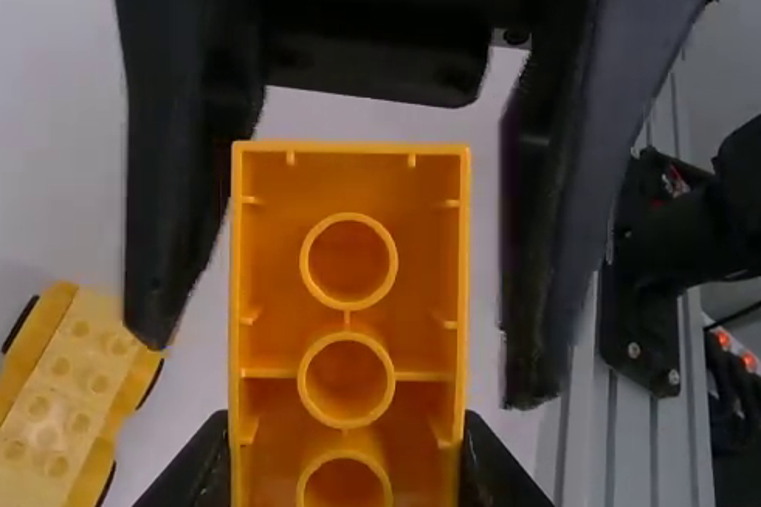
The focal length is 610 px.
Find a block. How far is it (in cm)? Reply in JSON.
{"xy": [346, 349], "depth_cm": 8.9}
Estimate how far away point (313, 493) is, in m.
0.08
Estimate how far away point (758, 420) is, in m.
0.57
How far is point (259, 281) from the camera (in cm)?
9.1
